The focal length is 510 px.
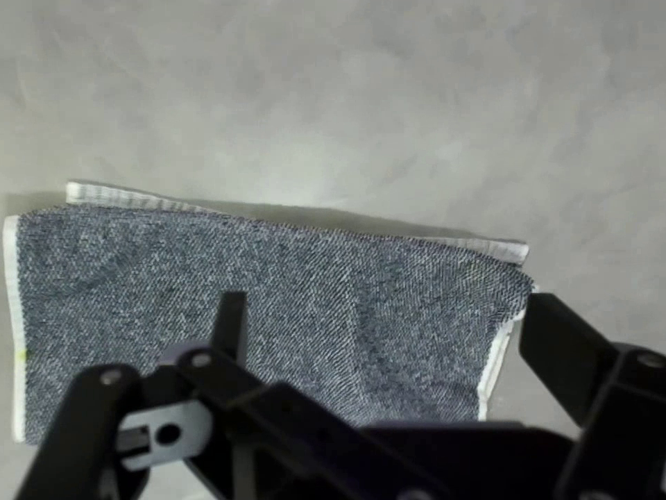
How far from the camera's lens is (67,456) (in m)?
0.082

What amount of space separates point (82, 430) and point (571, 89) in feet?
1.427

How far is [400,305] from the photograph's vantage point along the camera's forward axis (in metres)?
0.444

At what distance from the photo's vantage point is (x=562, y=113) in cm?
42.6

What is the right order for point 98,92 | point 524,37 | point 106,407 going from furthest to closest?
1. point 524,37
2. point 98,92
3. point 106,407

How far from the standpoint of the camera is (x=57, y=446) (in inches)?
3.34

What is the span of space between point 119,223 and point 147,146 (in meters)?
0.061

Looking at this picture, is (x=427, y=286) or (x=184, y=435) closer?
(x=184, y=435)

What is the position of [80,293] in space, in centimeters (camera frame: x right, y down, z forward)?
(-20.1, 3.5, 39.0)

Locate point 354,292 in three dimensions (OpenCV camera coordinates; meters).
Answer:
(0.017, 0.034, 0.415)

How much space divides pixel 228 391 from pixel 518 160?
38.7cm

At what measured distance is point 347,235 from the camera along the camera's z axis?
0.400 metres

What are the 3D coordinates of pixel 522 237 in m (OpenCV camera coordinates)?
(0.166, -0.011, 0.463)

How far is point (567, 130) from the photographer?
43.2 cm

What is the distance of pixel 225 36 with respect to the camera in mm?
356

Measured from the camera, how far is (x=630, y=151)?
45.1 centimetres

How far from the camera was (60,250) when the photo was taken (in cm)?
36.6

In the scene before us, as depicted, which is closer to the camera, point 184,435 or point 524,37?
point 184,435

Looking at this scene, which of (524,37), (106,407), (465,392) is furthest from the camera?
(465,392)

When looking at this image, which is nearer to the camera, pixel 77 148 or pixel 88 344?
pixel 77 148

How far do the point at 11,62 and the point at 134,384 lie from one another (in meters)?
0.332

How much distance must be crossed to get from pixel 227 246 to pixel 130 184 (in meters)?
0.087

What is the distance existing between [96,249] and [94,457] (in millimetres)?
323
